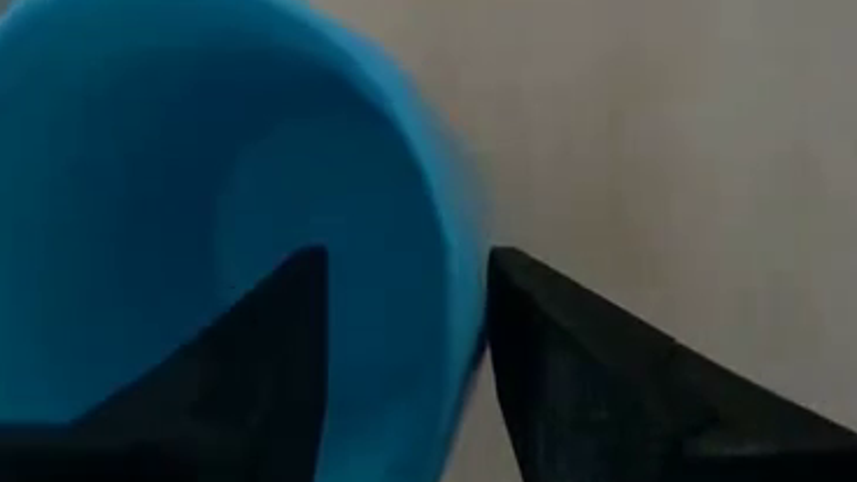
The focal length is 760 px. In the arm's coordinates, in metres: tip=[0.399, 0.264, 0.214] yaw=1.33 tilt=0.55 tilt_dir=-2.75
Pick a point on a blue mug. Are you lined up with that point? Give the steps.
Blue mug: pixel (168, 133)
Where the gripper would land: (497, 264)
Gap right in the picture: about -0.046 m
Gap up in the picture: about 0.025 m
Picture right, in the arm's axes = (cos(yaw), sin(yaw)) = (cos(1.33), sin(1.33)) = (0.238, 0.971)
Picture up, in the arm's axes = (-sin(yaw), cos(yaw)) = (-0.971, 0.238)
Move = gap right * picture right + gap up * picture up = -0.046 * (0.238, 0.971) + 0.025 * (-0.971, 0.238) = (-0.035, -0.039) m
New position = tip + move = (0.399, 0.264) + (-0.035, -0.039) = (0.364, 0.225) m
Distance to move = sqrt((-0.035)^2 + (-0.039)^2) = 0.052 m
Lined up (within 0.02 m)? 0.052 >= 0.02, so no
